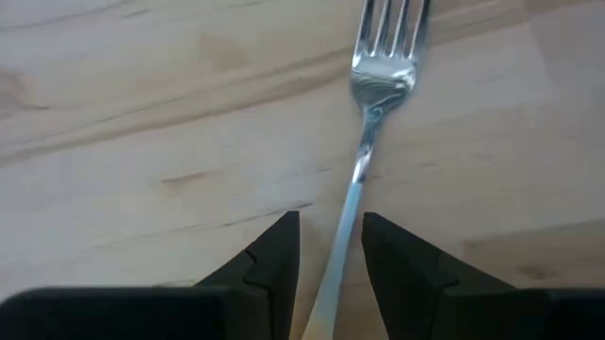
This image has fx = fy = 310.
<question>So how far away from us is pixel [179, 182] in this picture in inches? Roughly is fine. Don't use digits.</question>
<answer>five inches</answer>
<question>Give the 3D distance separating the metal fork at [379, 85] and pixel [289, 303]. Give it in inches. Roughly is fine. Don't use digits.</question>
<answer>three inches</answer>
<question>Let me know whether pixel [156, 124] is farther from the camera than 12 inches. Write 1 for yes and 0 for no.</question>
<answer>0</answer>
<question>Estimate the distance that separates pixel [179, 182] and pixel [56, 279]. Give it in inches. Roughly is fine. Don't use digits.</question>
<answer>three inches</answer>
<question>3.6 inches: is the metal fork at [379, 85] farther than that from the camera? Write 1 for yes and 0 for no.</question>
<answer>1</answer>
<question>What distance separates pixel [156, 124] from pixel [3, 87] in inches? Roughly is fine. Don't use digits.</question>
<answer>four inches</answer>
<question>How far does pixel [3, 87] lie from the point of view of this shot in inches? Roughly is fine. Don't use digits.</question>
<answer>six inches</answer>
